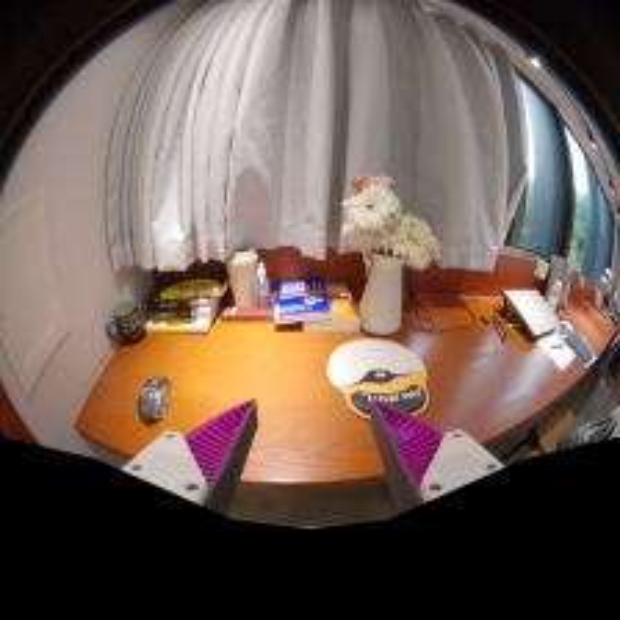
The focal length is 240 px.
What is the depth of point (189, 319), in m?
0.622
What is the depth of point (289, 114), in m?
0.520
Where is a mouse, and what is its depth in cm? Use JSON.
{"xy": [153, 399], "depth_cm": 37.8}
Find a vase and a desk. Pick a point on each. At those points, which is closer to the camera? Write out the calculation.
Vase: pixel (383, 289), depth ≈ 58.5 cm
Desk: pixel (278, 388), depth ≈ 47.2 cm
Depths: 47.2 < 58.5
Answer: desk
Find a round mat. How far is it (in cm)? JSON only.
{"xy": [377, 369], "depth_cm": 51.5}
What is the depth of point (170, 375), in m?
0.480
